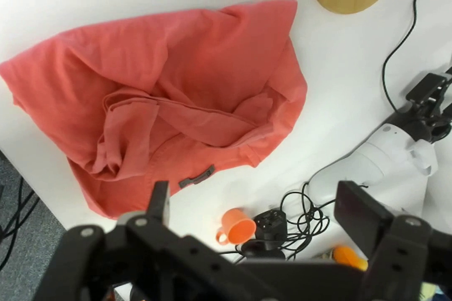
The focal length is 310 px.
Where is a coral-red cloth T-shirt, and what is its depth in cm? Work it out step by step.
Pixel: (163, 94)
Edges: (52, 140), (292, 48)
Apparent size = √((292 − 52)² + (140 − 48)²) = 257 px
Actual size ≈ 33.5 cm
Distance = focal length × actual size ÷ apparent size = 310 × 33.5 ÷ 257 = 40.4 cm
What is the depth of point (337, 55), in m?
0.496
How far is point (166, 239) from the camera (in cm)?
10.0
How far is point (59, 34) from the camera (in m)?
0.318
